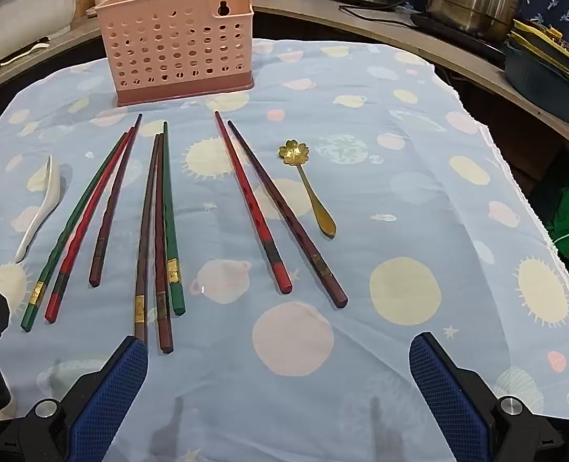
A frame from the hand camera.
### Find the real distance, not the image one, between the spot at pixel (438, 249) and the spot at pixel (286, 184). Report lengths in centimeters. Format: JSON
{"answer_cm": 13.6}

### Is the gap between the camera and the spot at pixel (286, 184) smaller than 40 centimeters? Format: JSON
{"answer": true}

### In terms of depth, which comes first from the camera: the spot at pixel (223, 217) or the spot at pixel (169, 53)? Format: JSON
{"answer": "spot at pixel (223, 217)"}

### how far away is the spot at pixel (438, 249) from the camera in this shot
Report lengths in centimeters. Format: JSON
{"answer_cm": 23.1}

### I'd like the distance from the camera to the spot at pixel (319, 229). Report lengths in centimeters. Format: JSON
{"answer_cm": 24.6}

### Find the depth of the spot at pixel (126, 153). Report lengths in centimeters. Format: JSON
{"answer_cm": 30.4}

### For the log: distance between the spot at pixel (207, 279) and the spot at pixel (169, 53)? Report lengths in centimeters. Format: JSON
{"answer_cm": 29.0}

